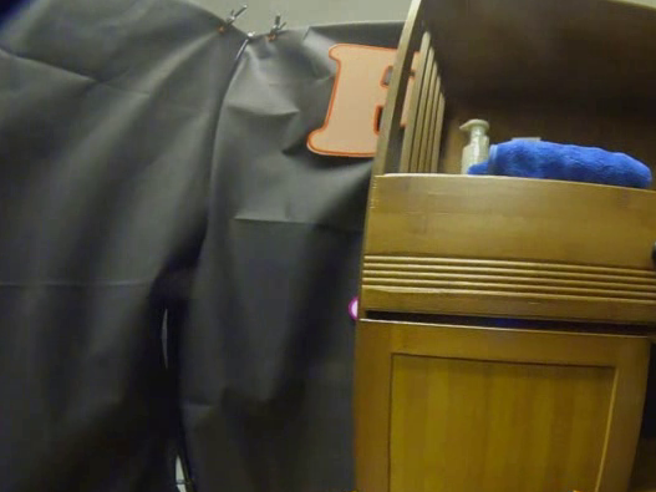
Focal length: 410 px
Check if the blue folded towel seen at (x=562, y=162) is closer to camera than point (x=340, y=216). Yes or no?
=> yes
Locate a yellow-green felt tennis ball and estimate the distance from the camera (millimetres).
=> not in this picture
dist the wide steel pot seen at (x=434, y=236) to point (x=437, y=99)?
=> not in this picture
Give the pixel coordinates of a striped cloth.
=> not found
